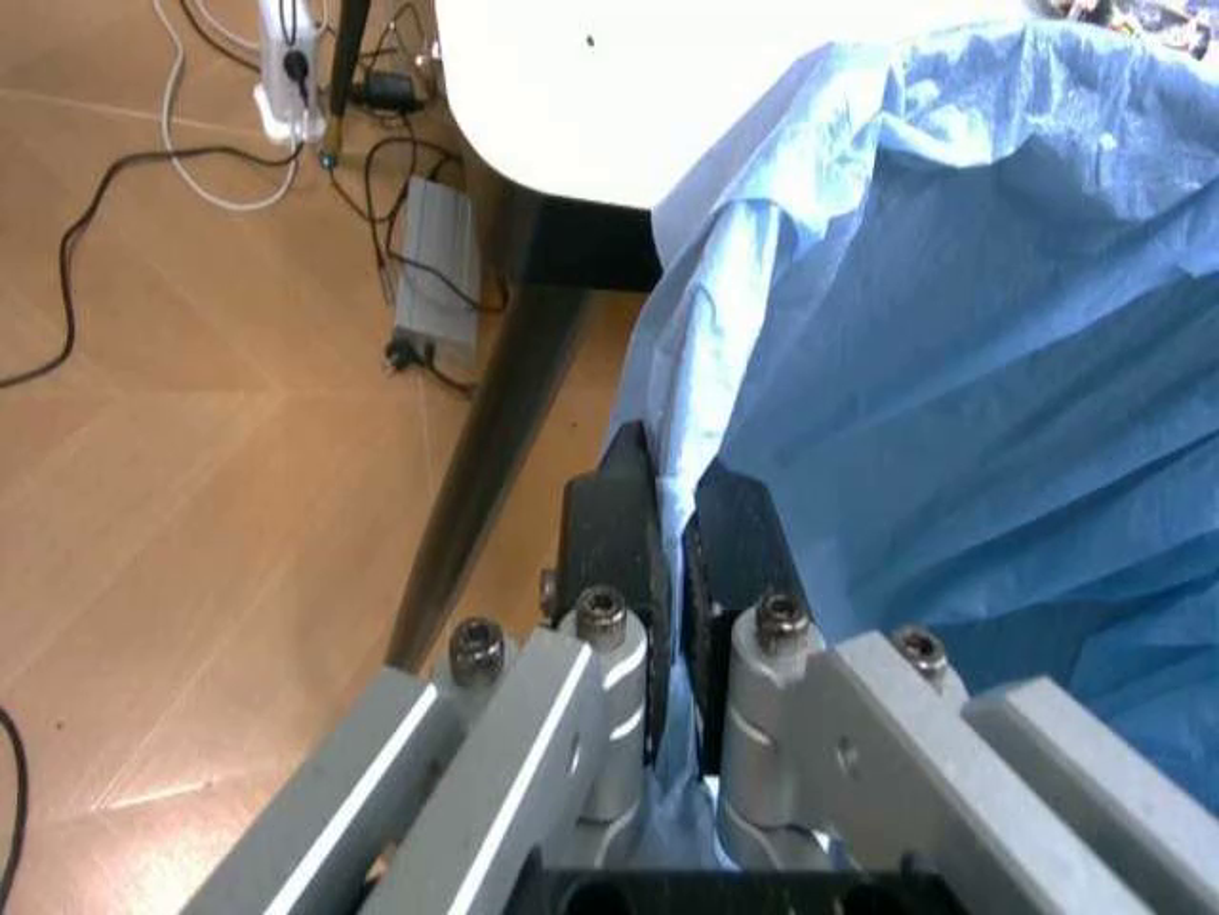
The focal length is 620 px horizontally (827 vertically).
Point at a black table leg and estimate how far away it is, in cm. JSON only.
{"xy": [539, 332], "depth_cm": 34.6}
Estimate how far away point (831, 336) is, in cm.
19.0
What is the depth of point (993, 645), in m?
0.22
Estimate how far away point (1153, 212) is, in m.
0.16
